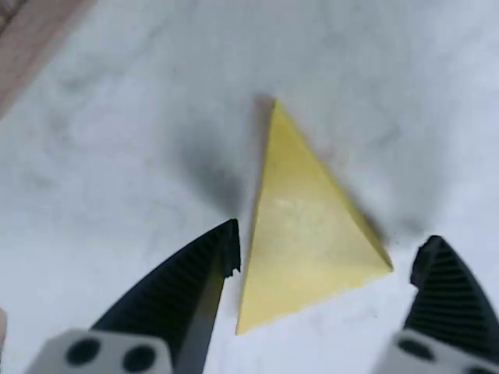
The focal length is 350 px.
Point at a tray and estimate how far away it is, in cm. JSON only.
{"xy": [24, 40], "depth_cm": 11.3}
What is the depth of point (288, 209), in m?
0.130
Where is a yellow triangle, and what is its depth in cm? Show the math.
Position in the image: (309, 234)
Endpoints: (253, 217), (377, 235)
Size in pixels = sqrt((377 - 253)^2 + (235 - 217)^2) = 125 px
Actual size: about 4.8 cm
Depth = focal length * actual size / size in pixels = 350 * 4.8 / 125 = 13.4 cm
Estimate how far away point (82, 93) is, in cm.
12.4
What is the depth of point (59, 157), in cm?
13.6
